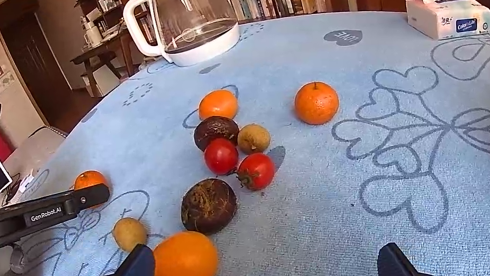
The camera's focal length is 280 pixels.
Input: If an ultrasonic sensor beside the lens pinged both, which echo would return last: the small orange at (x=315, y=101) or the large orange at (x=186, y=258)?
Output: The small orange.
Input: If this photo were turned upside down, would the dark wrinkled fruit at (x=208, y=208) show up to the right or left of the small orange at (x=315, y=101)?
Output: Right.
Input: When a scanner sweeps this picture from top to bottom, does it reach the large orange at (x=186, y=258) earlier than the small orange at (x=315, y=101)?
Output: No.
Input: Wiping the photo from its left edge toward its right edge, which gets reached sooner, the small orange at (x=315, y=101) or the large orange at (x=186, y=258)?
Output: The large orange.
